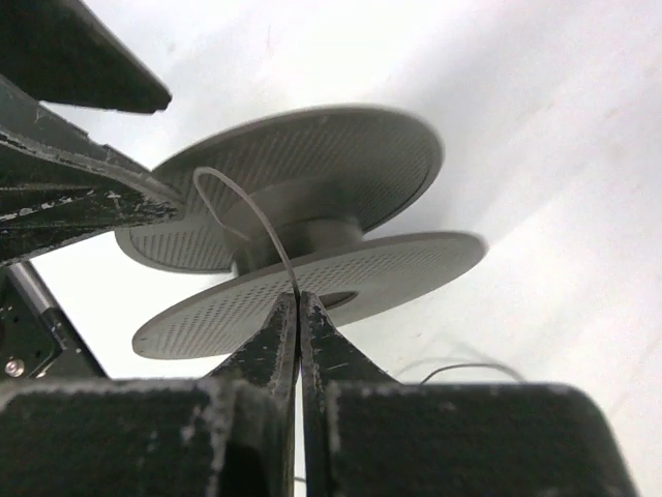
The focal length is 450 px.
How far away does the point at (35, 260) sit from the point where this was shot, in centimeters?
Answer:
39.5 cm.
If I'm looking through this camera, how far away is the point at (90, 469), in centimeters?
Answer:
2.9 cm.
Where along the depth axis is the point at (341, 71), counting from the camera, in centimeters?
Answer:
42.3 cm.
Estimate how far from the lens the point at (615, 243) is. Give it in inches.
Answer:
14.0 in.
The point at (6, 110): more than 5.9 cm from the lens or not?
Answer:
Yep.
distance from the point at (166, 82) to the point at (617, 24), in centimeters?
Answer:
42.4 cm.
